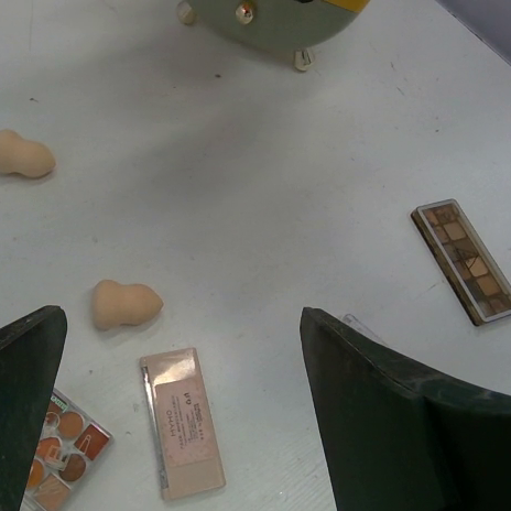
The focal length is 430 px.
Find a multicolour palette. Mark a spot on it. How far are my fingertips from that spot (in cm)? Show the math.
Where the fingertips would meet: pixel (180, 317), depth ≈ 14.9 cm
Multicolour palette: pixel (485, 292), depth ≈ 41.4 cm
Ahead = object depth − fingertip depth = 41.4 − 14.9 = 26.5 cm
Right of the fingertips ≈ 28.5 cm
Down from the fingertips ≈ 0.6 cm
Distance = √(ahead² + right² + down²) = √(26.5² + 28.5² + 0.6²) = 38.9 cm
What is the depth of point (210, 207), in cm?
42.1
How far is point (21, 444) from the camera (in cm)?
11.5
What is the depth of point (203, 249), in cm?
40.0
